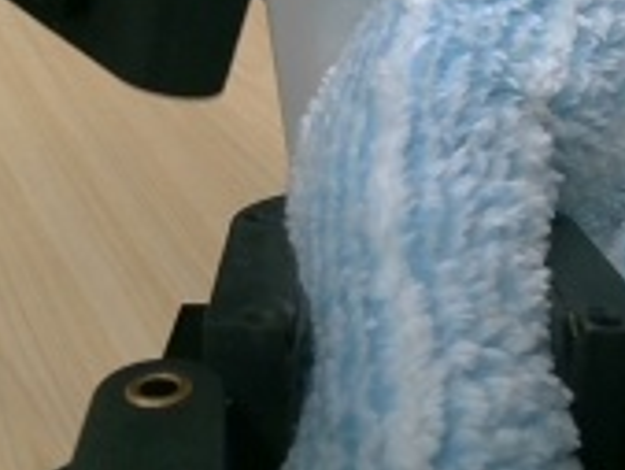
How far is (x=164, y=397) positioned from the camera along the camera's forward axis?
0.231ft

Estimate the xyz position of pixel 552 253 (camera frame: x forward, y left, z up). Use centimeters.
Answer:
(8.3, -2.5, -0.2)

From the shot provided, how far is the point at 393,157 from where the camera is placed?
0.08m

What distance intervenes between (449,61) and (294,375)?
3.4cm

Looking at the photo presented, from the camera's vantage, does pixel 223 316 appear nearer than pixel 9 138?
Yes

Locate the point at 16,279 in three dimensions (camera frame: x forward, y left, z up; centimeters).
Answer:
(32.3, 11.8, -1.8)

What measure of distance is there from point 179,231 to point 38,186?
0.07 metres

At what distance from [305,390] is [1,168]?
32.6cm

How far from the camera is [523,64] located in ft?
0.26

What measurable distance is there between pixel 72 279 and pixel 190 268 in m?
0.05

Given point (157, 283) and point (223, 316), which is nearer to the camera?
point (223, 316)

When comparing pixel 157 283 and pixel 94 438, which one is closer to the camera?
pixel 94 438

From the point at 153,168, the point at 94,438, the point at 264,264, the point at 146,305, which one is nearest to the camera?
the point at 94,438

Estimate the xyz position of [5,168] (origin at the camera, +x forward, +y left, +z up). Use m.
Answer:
(0.367, 0.140, 0.030)

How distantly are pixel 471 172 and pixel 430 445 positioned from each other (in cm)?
2.6

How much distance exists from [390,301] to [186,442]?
2.2 centimetres

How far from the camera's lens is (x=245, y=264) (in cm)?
8.5

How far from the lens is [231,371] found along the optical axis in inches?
2.92

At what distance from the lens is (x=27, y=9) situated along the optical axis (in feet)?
0.34

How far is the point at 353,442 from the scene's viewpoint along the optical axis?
0.07 m

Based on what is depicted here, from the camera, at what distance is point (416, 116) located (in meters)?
0.08

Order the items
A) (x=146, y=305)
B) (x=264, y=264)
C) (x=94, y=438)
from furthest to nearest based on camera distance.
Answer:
(x=146, y=305), (x=264, y=264), (x=94, y=438)

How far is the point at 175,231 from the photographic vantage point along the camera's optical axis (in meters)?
0.34
